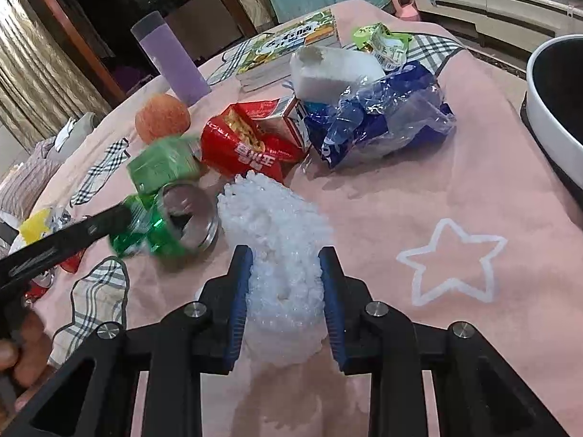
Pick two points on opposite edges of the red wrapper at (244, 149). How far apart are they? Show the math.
Physical size ~ 6.8 cm
Endpoints: (207, 123), (283, 178)
Size in the image = sqrt((283 - 207)**2 + (178 - 123)**2) = 94 px
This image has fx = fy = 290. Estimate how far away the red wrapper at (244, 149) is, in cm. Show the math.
Distance from the camera = focal length * physical size / size in the image = 290 * 6.8 / 94 = 21.0 cm
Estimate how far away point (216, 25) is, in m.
3.324
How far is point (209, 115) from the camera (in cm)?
43.9
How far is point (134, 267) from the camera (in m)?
0.261
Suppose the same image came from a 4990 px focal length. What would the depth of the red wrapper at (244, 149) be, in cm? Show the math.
Distance from the camera = focal length * physical size / size in the image = 4990 * 6.8 / 94 = 361.0 cm
